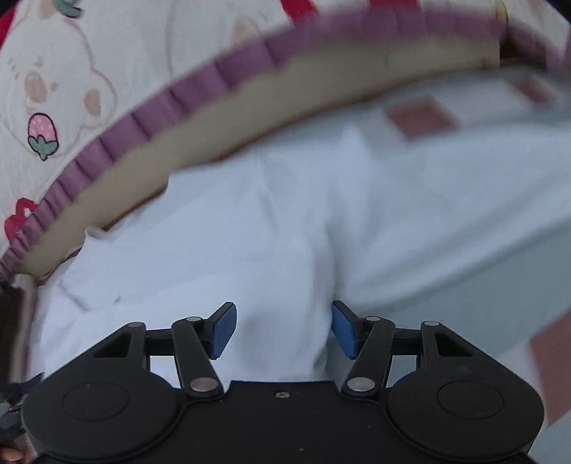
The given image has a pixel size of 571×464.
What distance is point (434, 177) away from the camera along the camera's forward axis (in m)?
0.19

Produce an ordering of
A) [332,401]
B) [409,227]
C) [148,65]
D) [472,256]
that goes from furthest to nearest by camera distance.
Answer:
1. [148,65]
2. [409,227]
3. [472,256]
4. [332,401]

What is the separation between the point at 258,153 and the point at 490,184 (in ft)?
0.78

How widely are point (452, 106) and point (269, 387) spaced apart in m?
0.33

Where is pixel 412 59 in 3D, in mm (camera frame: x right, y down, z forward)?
(170, -239, 248)

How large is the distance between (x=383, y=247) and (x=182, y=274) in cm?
17.5

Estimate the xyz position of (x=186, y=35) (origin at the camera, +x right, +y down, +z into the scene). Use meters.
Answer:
(-0.099, -0.219, 0.199)

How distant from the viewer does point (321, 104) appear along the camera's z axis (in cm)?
29.5

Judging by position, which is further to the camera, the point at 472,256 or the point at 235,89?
the point at 235,89

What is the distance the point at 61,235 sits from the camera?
386mm

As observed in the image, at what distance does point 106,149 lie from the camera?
11.18 inches

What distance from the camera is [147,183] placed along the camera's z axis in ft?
1.14

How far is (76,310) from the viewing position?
0.934 ft

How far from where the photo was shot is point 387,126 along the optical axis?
0.812ft

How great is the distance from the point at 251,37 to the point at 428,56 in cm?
22.8

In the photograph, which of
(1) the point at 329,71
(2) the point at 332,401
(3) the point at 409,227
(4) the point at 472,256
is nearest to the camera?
(2) the point at 332,401

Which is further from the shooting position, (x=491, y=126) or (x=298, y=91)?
(x=298, y=91)

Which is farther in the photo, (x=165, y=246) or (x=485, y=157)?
(x=165, y=246)

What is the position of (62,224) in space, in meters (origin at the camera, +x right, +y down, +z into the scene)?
(-0.402, -0.039, 0.367)

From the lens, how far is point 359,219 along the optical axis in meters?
0.19

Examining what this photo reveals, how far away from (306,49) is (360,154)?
13.5cm

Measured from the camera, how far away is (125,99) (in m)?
0.24

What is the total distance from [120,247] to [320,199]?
0.27 m
